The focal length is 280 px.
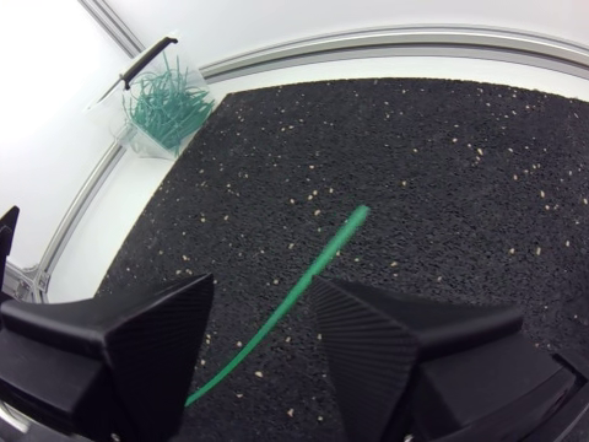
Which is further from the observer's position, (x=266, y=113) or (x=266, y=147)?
(x=266, y=113)

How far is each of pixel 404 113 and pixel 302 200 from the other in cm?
14.6

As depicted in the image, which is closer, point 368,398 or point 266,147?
point 368,398

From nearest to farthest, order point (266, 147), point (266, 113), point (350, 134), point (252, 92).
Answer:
point (350, 134), point (266, 147), point (266, 113), point (252, 92)

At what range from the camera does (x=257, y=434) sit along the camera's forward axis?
0.549 feet

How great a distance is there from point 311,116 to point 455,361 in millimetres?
330

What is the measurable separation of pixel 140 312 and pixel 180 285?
29 mm

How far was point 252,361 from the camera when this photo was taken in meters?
0.205

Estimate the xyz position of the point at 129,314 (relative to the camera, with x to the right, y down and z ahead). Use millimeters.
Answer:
(-38, 23, 55)

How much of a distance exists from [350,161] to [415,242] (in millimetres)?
109

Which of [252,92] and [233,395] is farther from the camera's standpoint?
[252,92]

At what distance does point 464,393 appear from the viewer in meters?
0.036

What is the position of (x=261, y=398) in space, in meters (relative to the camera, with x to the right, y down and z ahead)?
(-0.022, 0.138, 0.184)

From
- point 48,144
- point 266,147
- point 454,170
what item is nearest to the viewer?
point 454,170

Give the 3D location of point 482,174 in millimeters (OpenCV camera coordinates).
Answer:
(162, -36, 196)

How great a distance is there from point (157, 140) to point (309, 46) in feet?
0.988

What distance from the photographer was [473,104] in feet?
0.760

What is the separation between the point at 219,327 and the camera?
234 mm

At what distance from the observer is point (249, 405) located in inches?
7.20

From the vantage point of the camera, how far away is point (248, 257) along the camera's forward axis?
26.2 centimetres

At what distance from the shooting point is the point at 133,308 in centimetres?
6.0

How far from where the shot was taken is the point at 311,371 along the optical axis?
18.2 cm

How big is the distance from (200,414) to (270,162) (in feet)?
0.904
